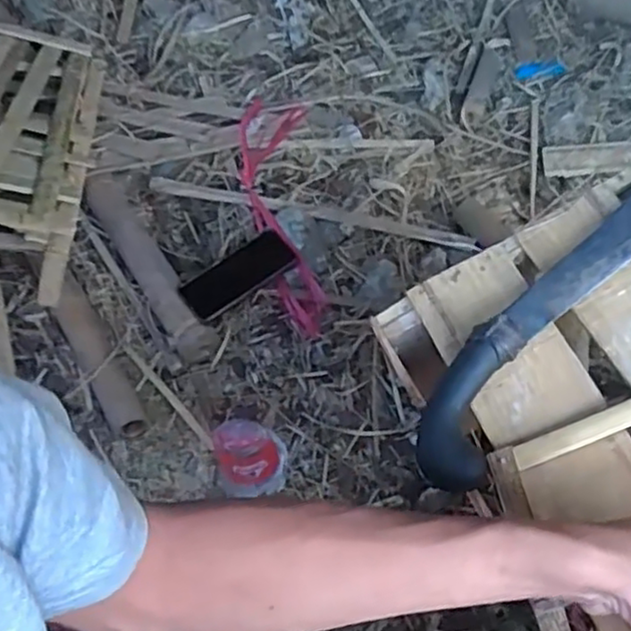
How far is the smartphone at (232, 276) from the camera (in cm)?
93.7
